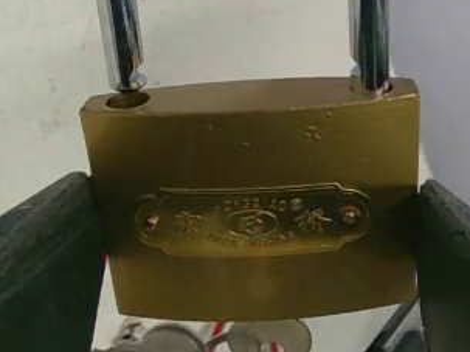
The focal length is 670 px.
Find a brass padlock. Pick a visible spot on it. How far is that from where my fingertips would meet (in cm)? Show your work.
Where the fingertips would meet: at (257, 190), depth ≈ 14.9 cm
Brass padlock: at (253, 174), depth ≈ 13.0 cm
Forward = object depth - fingertip depth = 13.0 - 14.9 = -1.9 cm
Right of the fingertips ≈ 0.0 cm
Down from the fingertips ≈ -0.5 cm
Distance = √(forward² + right² + down²) = √((-1.9)² + 0.0² + (-0.5)²) = 2.0 cm
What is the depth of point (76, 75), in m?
0.380
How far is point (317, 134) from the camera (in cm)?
12.9
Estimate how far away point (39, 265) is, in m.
0.103
